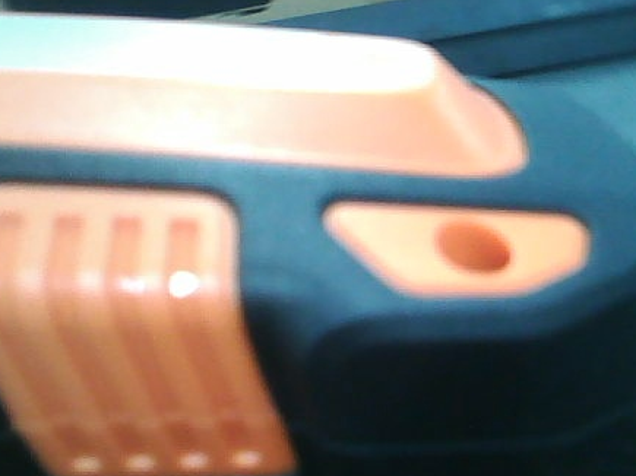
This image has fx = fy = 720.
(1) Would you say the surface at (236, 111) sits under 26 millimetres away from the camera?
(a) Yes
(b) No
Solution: b
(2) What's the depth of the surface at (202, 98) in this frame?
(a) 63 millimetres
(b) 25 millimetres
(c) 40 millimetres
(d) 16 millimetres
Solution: a
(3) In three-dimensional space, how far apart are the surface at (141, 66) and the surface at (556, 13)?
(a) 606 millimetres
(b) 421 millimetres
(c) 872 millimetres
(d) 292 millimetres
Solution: a
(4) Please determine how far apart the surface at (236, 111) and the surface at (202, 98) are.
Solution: 3 millimetres
